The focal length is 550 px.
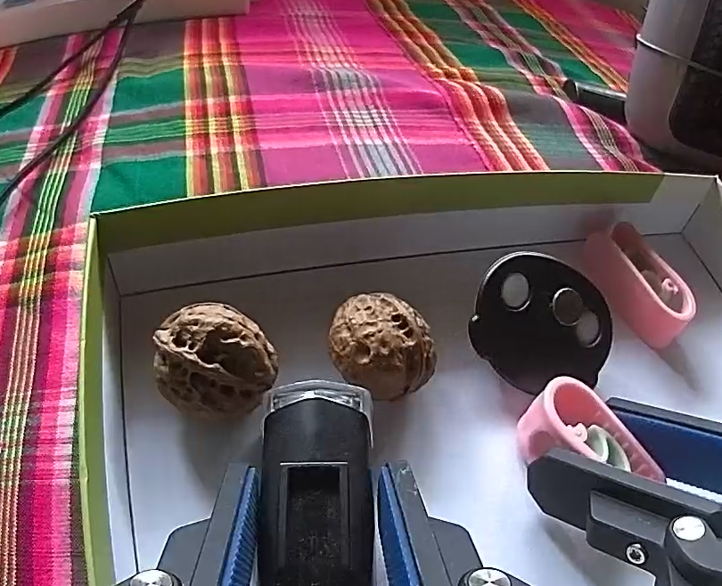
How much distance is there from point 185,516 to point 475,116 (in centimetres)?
22.4

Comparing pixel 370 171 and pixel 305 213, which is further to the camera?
pixel 370 171

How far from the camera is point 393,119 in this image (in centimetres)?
24.8

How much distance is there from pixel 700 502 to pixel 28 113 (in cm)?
30.4

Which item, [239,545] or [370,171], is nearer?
[239,545]

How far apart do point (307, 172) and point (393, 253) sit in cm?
5.5

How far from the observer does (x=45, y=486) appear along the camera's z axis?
120 mm

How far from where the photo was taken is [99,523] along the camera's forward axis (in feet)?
0.298

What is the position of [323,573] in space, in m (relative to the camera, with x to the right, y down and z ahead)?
(-0.007, 0.055, 0.098)

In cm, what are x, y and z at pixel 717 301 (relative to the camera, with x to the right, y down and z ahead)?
(15.4, 0.0, 20.2)

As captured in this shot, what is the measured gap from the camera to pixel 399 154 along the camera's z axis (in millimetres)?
228

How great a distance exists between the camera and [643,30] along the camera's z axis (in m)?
0.242

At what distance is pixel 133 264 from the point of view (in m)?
0.153

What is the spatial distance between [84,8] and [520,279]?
308 millimetres

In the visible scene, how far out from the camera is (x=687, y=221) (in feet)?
0.719

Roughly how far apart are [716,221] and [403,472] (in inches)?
7.35

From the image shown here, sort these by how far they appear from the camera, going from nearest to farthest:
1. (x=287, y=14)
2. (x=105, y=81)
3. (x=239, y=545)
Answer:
(x=239, y=545)
(x=105, y=81)
(x=287, y=14)

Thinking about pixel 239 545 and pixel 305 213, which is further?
pixel 305 213

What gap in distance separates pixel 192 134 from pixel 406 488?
17.9cm

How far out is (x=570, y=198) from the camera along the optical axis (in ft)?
0.620

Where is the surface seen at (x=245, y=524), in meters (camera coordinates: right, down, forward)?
(-0.021, 0.044, 0.095)

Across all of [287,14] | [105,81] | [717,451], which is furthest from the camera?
[287,14]

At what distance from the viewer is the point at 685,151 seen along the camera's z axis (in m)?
0.263
